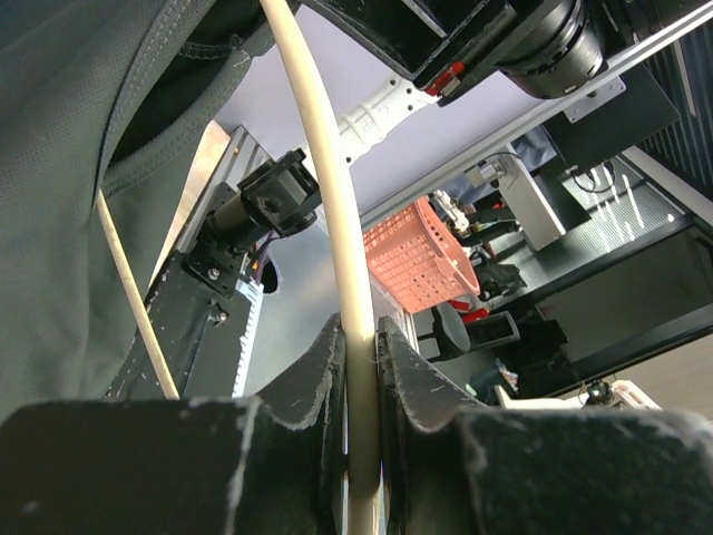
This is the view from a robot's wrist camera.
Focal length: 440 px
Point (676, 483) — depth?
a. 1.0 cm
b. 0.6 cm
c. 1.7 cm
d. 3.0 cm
d.
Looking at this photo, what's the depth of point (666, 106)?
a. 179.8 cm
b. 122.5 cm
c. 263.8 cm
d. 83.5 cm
d.
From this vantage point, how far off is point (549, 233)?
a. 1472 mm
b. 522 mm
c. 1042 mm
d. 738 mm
c.
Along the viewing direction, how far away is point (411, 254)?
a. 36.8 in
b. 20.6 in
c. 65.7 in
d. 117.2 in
a.
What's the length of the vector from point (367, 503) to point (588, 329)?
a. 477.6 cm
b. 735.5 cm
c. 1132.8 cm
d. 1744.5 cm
a.
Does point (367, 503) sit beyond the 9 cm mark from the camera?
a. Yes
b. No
a.
